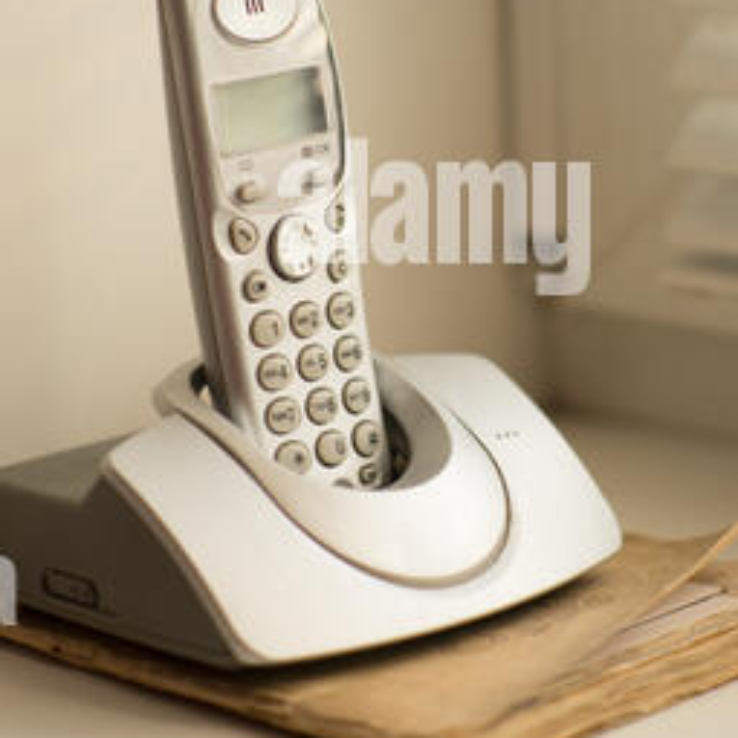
Operator: What would the lcd display screen measure tip to tip, in centimeters? Number only.
Robot: 2.8
